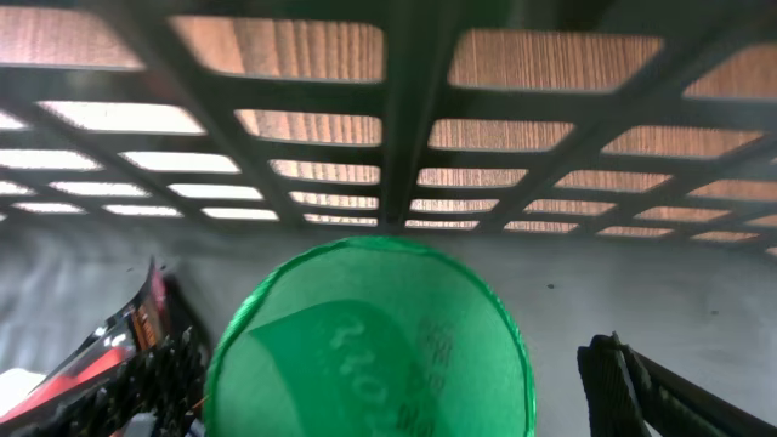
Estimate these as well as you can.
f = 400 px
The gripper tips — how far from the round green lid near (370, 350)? 1.9 centimeters, roughly.
